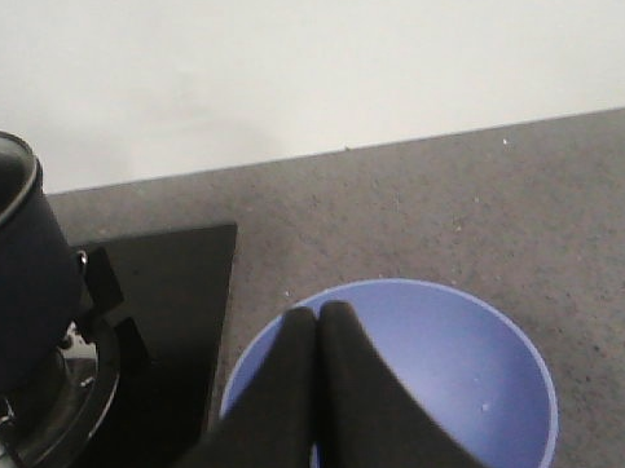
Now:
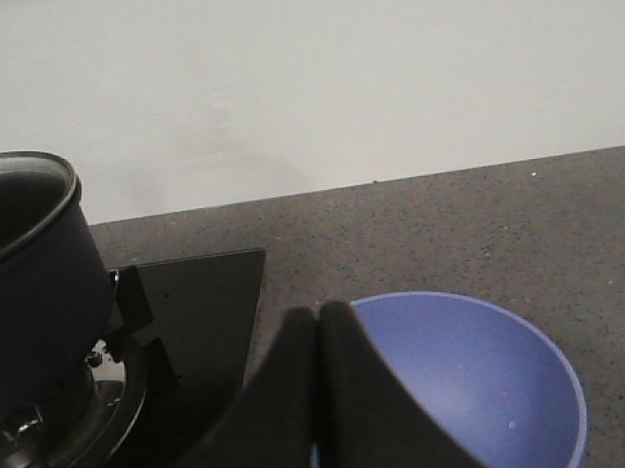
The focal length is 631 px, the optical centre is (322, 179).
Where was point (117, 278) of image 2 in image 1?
[84, 260]
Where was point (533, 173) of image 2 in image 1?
[504, 141]
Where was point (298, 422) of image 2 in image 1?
on the gripper
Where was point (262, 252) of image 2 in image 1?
[233, 226]
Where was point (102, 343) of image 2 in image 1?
[73, 325]
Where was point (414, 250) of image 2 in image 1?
[387, 223]
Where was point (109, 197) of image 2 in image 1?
[72, 163]
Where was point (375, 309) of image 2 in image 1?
[351, 297]
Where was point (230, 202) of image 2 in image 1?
[200, 169]
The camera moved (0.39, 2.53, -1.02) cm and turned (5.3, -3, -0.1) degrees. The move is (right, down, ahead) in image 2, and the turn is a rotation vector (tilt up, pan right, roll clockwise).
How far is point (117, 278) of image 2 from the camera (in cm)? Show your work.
Match in image 1: (84, 260)
Lens distortion: small
With the camera's turn undone = (84, 260) rotated by (-5.3, 3, 0.1) degrees = (117, 318)
Disparity in y = 318 - 278 = 40 px
Pixels from centre = 318 - 179 = 139 px
Depth = (focal length * move down - pixels from centre * move ahead) / disparity = (631 * 2.53 - 139 * (-1.02)) / 40 = (1596.43 - (-141.78)) / 40 = 1738.21 / 40 = 43.5 cm
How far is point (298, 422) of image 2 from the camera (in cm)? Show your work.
Match in image 1: it moves with the camera, so can't triangulate
Estimated depth: about 7.6 cm
